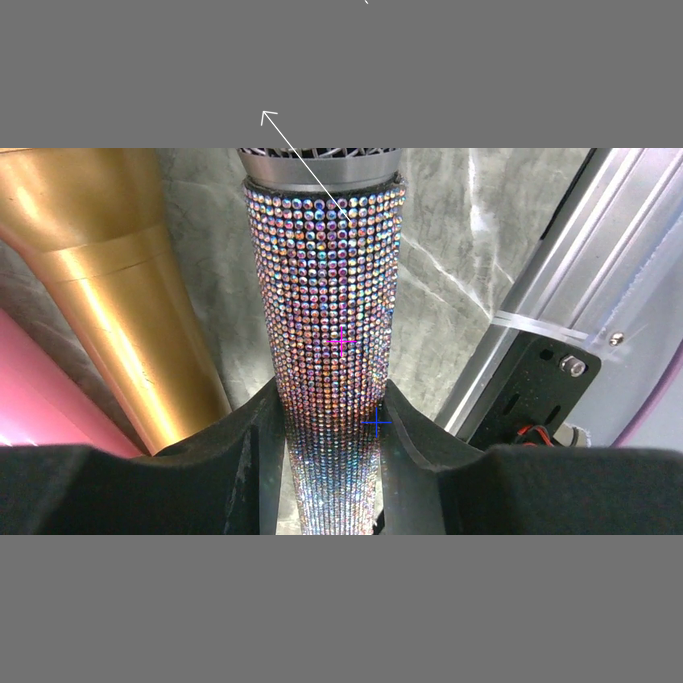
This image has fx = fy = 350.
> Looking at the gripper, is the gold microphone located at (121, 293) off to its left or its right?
left
